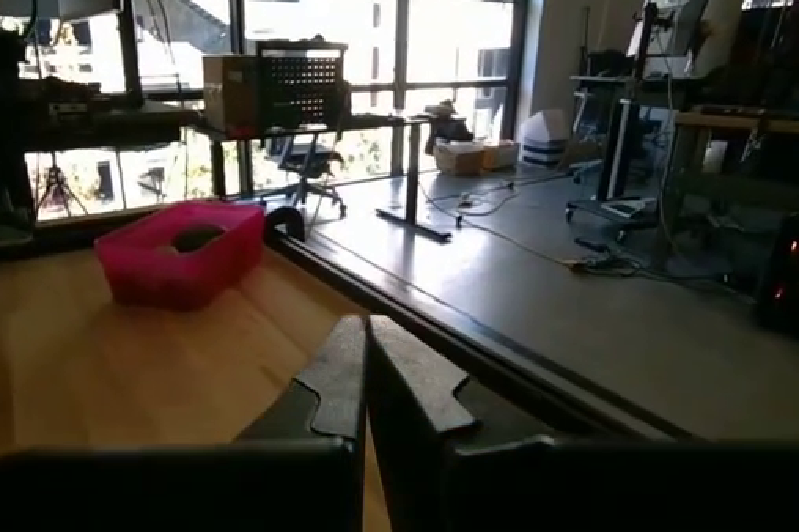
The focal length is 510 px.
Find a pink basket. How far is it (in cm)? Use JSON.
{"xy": [159, 279], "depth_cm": 51.7}
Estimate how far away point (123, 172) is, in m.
3.371
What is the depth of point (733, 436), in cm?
158.8
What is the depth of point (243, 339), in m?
0.473
